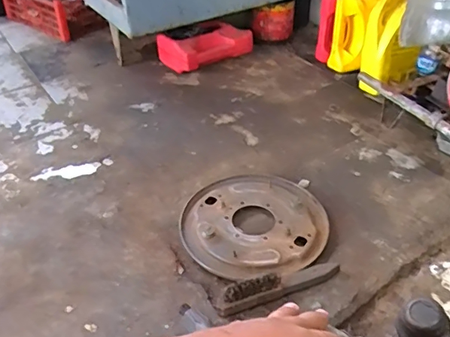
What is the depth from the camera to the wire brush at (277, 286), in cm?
85.1
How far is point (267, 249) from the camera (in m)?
0.973
